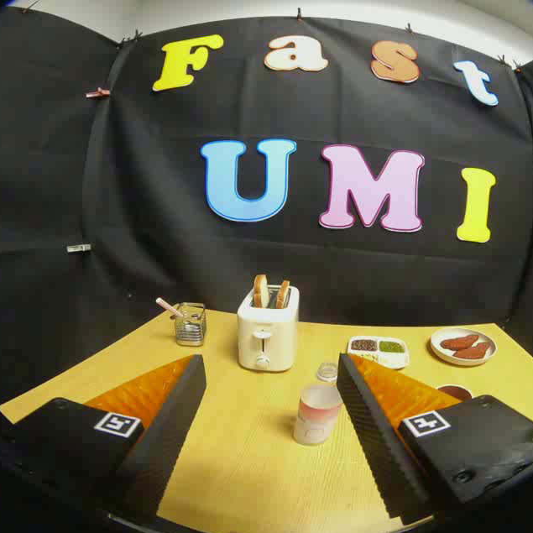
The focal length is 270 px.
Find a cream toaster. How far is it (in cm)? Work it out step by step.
Pixel: (267, 327)
Edges: (237, 329), (296, 329)
Span in pixels = 296 - 237 = 59 px
Physical span ≈ 11.7 cm
Depth = focal length * physical span / span in pixels = 270 * 11.7 / 59 = 53.5 cm
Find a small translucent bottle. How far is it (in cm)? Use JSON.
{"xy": [327, 372], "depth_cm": 30.2}
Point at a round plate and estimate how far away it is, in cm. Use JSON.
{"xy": [463, 346], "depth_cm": 56.1}
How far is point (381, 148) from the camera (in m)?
0.802
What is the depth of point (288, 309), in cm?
54.4
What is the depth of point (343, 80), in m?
0.783
